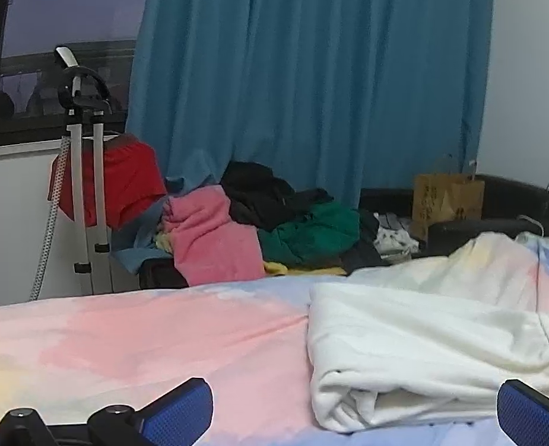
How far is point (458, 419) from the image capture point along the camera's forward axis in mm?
470

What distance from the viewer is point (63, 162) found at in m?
1.378

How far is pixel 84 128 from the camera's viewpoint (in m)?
1.344

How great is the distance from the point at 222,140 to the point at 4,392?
1.492m

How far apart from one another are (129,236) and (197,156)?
1.442 ft

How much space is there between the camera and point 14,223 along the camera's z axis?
6.013ft

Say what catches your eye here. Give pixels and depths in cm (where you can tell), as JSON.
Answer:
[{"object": "white garment", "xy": [435, 362]}, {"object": "pastel bedspread", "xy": [115, 344], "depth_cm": 62.9}]

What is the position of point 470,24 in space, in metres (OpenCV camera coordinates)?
(0.925, -1.025, 1.909)

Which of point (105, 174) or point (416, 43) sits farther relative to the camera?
point (416, 43)

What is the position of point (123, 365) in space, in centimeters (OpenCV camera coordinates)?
(-22.0, 19.2, 58.3)

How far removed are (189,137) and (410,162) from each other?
1.028 metres

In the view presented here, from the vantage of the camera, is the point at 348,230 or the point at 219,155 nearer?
the point at 348,230

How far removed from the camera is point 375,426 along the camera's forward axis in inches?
18.31

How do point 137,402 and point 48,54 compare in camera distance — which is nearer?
point 137,402

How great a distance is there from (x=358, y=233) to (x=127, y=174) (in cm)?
82.6

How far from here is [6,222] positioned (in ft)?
5.986

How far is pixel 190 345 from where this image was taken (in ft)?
2.061

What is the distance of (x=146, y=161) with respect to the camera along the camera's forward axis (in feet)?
4.973
